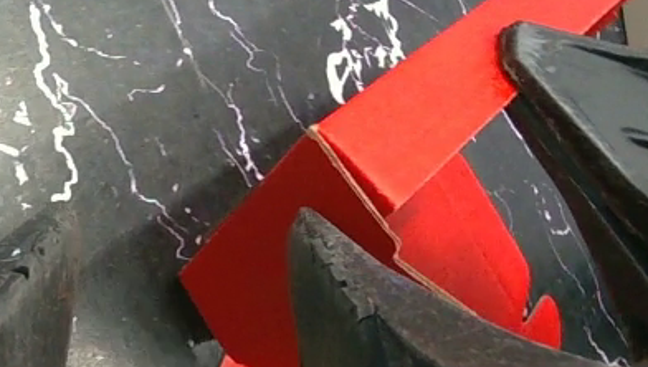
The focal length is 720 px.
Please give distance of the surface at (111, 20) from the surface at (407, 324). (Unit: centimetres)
Roughly 14.7 cm.

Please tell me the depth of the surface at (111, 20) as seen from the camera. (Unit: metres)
0.201 m, roughly.

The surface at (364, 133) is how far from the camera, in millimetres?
150 mm.

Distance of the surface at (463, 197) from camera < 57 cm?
yep

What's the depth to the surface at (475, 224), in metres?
The depth is 0.301 m.

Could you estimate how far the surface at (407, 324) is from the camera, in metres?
Close to 0.090 m.

